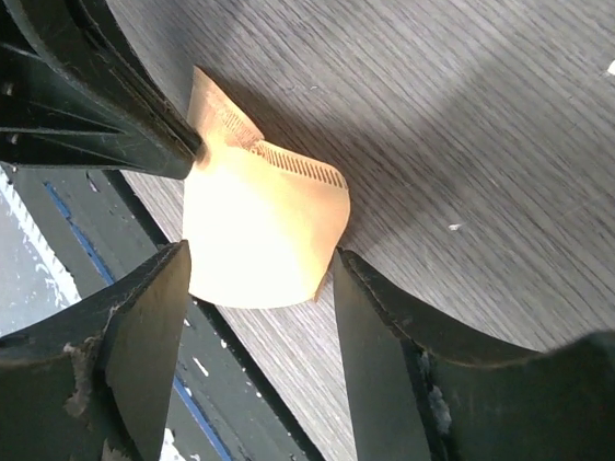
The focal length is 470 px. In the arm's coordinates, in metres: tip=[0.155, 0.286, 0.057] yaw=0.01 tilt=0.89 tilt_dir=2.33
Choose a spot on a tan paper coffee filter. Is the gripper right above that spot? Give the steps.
Tan paper coffee filter: pixel (267, 197)
Where the gripper would land: (332, 223)
Offset right in the picture ≈ -0.029 m
Offset up in the picture ≈ 0.005 m
Picture right, in the arm's axes = (cos(yaw), sin(yaw)) = (cos(0.01), sin(0.01)) = (1.000, 0.010)
Picture up, in the arm's axes = (-sin(yaw), cos(yaw)) = (-0.010, 1.000)
Move = offset right · picture right + offset up · picture up = -0.029 · (1.000, 0.010) + 0.005 · (-0.010, 1.000) = (-0.029, 0.005) m
New position = tip + move = (0.155, 0.286) + (-0.029, 0.005) = (0.126, 0.291) m
Length of the move = √((-0.029)² + 0.005²) = 0.029 m
Lined up (within 0.02 m)? 0.029 ≥ 0.02, so no
